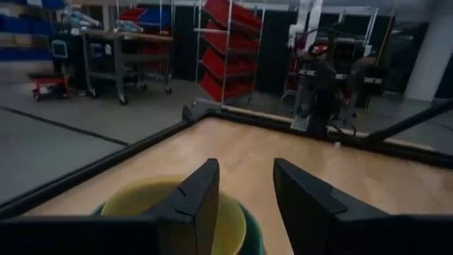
- Measure how far the yellow bowl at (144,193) sits above or below the gripper's centerline in the wrist view. Report lengths in inches. Number only. Use signs: + is up.
= -3.2
- Does the TCP fall short of the yellow bowl after 7 in along its heading? Yes or no?
= No.
- Sideways move to line up with the yellow bowl, please. Report lengths in inches. Number only. Positive means left.
= +3.7
